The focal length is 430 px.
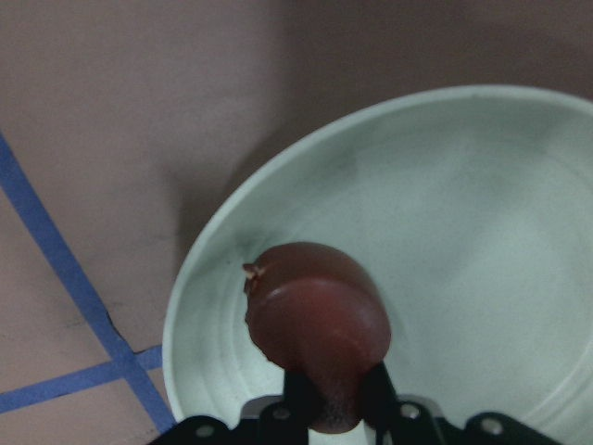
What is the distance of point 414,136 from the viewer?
0.446ft

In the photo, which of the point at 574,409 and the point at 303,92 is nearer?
the point at 303,92

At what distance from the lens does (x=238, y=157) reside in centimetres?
14.6

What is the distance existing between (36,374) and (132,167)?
0.104 metres

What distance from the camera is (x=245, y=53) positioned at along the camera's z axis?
0.133 meters

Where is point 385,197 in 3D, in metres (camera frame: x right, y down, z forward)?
(0.030, -0.009, 0.150)

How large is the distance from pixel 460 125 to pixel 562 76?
4.2 cm

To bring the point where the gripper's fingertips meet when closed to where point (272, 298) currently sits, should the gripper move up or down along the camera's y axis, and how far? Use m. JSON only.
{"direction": "up", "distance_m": 0.034}

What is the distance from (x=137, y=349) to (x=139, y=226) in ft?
0.185

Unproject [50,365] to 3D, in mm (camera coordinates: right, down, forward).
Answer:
(-104, 60, 178)

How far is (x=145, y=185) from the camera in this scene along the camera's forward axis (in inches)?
5.84

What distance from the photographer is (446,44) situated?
0.443 feet

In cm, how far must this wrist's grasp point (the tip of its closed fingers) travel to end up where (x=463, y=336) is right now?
6.0

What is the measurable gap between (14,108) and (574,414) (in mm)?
252

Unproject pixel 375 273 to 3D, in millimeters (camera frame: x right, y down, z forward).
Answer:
(29, 20, 163)

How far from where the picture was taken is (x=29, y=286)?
162 mm

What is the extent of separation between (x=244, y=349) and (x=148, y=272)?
4.8 cm

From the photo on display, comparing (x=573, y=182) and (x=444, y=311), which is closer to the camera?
(x=573, y=182)

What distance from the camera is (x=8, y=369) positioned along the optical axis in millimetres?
178

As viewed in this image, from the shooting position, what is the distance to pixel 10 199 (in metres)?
0.148

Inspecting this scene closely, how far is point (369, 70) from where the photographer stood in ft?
0.449

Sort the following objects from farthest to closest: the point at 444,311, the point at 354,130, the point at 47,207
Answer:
the point at 444,311, the point at 47,207, the point at 354,130

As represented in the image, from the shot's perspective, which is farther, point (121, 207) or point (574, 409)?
point (574, 409)

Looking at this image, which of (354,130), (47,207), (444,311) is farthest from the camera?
(444,311)

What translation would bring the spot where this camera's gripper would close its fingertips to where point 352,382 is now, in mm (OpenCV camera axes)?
(5, -7, -23)

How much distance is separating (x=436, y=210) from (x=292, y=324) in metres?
0.066

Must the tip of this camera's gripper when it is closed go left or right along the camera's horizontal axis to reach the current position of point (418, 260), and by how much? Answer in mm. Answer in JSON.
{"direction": "right", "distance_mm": 33}
